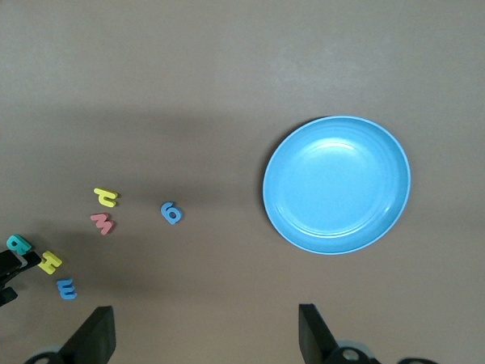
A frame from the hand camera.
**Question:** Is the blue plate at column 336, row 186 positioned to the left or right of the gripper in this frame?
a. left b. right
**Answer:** b

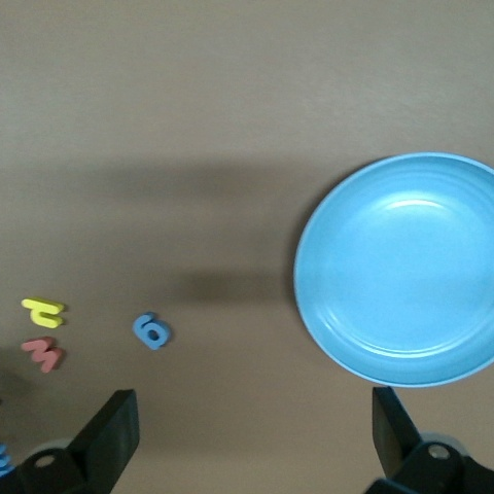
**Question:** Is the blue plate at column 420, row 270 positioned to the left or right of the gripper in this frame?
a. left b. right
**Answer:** b

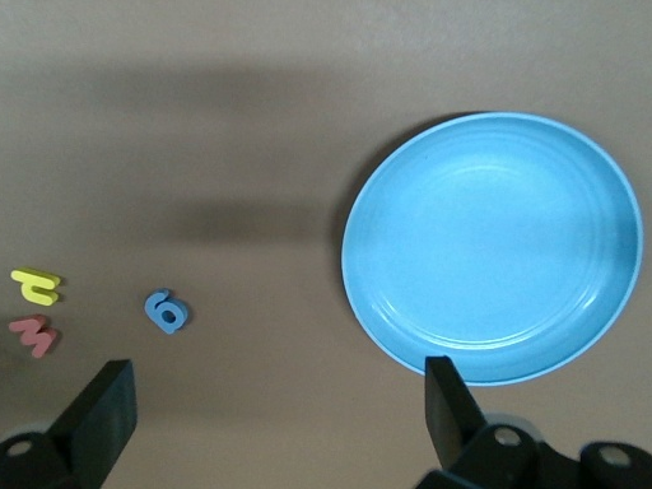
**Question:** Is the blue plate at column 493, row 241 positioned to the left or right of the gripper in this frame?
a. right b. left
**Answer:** a

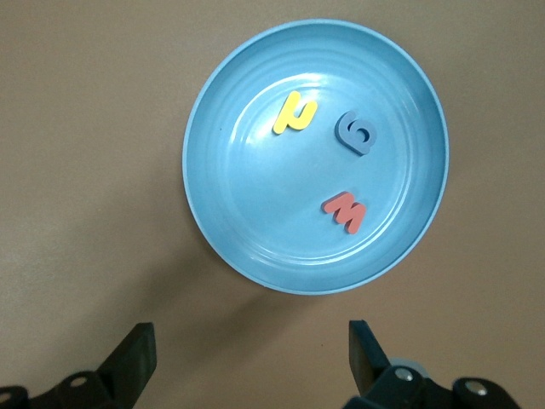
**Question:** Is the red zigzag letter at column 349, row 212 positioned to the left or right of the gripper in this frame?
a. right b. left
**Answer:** a

